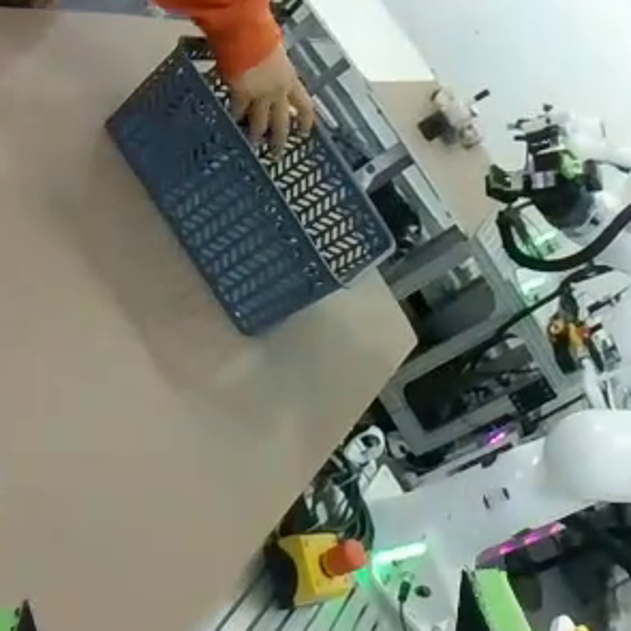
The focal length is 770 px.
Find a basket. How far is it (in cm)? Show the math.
Location: (285, 232)
Edge pixels: (166, 58), (324, 295)
Apparent size = sqrt((324 - 166)^2 + (295 - 58)^2) = 285 px
Actual size ≈ 28.7 cm
Depth = focal length * actual size / apparent size = 770 * 28.7 / 285 = 77.5 cm
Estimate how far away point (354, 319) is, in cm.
103.4
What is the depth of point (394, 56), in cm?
275.0
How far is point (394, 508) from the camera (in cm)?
104.6
